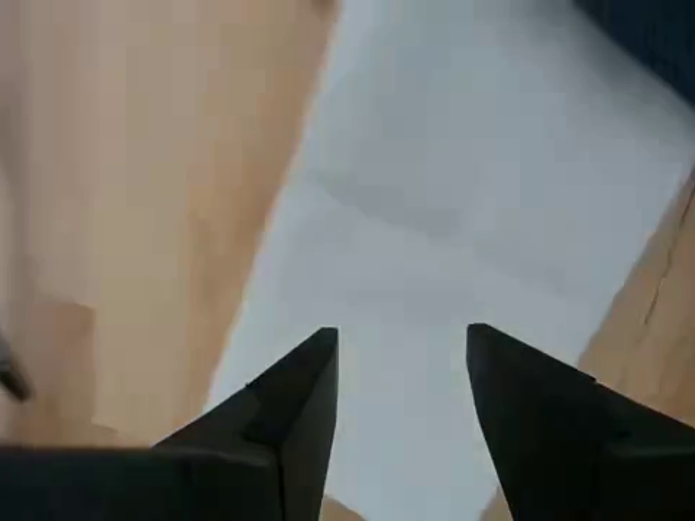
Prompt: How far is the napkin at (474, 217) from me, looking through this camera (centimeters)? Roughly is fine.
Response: roughly 18 cm

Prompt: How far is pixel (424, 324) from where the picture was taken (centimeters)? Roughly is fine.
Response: roughly 19 cm

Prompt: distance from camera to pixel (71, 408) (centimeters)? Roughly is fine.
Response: roughly 25 cm

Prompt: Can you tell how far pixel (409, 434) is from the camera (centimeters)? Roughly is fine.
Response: roughly 21 cm

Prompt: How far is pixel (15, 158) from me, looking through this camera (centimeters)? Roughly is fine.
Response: roughly 22 cm

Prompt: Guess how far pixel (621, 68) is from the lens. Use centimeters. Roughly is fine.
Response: roughly 15 cm

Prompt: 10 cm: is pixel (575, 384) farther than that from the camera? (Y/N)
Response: N

